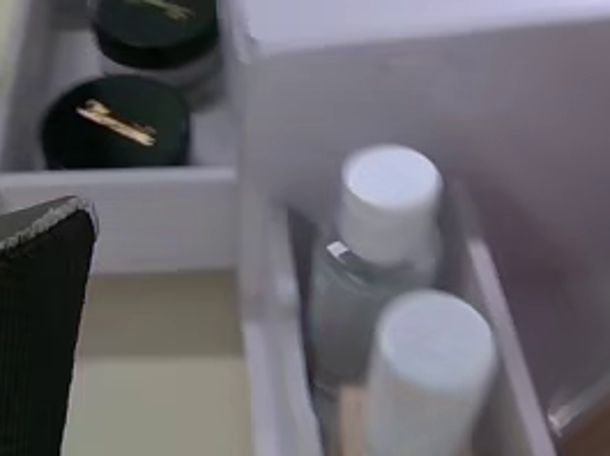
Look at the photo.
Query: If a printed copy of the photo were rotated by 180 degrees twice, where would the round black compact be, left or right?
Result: left
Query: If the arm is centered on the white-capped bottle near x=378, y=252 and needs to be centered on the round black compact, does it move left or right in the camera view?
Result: left
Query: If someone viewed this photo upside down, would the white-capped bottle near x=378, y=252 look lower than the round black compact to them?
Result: no
